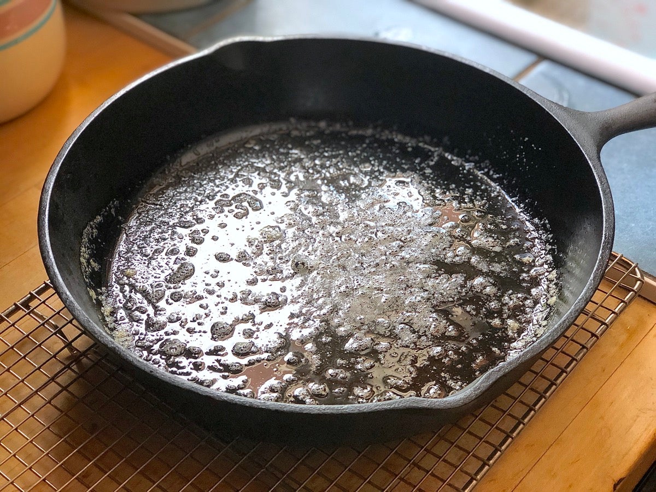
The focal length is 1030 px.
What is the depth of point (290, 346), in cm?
46.7
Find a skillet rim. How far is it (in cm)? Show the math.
Pixel: (364, 409)
Endpoints: (45, 263), (612, 239)
Span in pixels = √((612 − 45)² + (263 − 239)²) = 568 px
True span ≈ 23.2 cm
Depth = focal length × true span / span in pixels = 1030 × 23.2 / 568 = 42.1 cm
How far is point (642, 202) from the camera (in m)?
0.556
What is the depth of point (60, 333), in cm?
46.5
